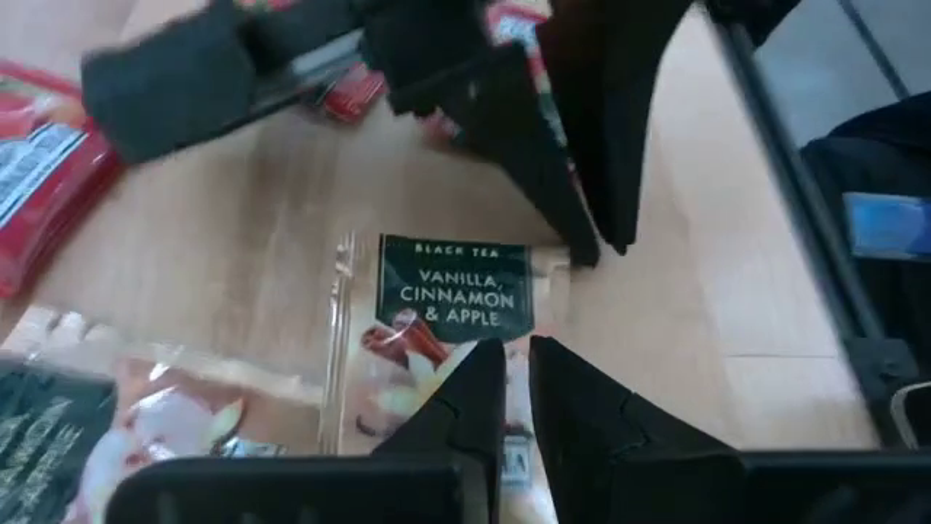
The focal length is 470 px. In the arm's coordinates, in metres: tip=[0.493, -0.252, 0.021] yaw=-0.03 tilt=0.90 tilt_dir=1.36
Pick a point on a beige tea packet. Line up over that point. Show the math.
Beige tea packet: pixel (442, 297)
Where the gripper would land: (492, 372)
Offset right in the picture ≈ -0.015 m
Offset up in the picture ≈ 0.019 m
Picture right, in the arm's axes = (cos(yaw), sin(yaw)) = (cos(-0.03), sin(-0.03)) = (1.000, -0.030)
Picture up, in the arm's axes = (-sin(yaw), cos(yaw)) = (0.030, 1.000)
Move = offset right × picture right + offset up × picture up = -0.015 × (1.000, -0.030) + 0.019 × (0.030, 1.000) = (-0.014, 0.019) m
Goal = tip + move = (0.493, -0.252) + (-0.014, 0.019) = (0.479, -0.233) m
Length of the move = √((-0.014)² + 0.019²) = 0.024 m
Lined up before moving (within 0.02 m)? 0.024 ≥ 0.02, so no
